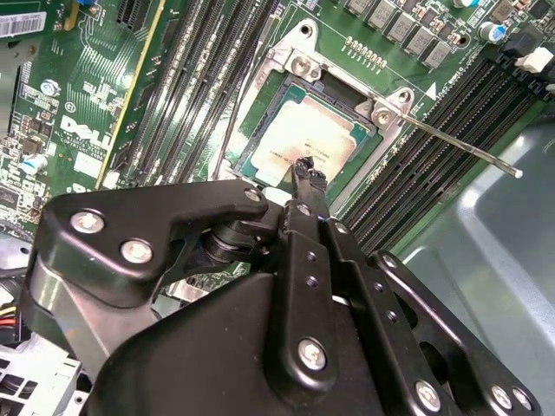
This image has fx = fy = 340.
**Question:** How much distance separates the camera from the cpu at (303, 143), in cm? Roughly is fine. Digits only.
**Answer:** 17

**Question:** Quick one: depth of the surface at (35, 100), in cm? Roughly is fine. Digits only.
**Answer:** 17

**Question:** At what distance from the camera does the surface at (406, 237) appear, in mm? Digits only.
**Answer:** 206

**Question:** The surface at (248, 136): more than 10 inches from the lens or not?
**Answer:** No.

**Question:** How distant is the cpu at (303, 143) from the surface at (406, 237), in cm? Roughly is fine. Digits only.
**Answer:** 9

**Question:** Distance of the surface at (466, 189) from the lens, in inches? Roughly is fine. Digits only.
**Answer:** 7

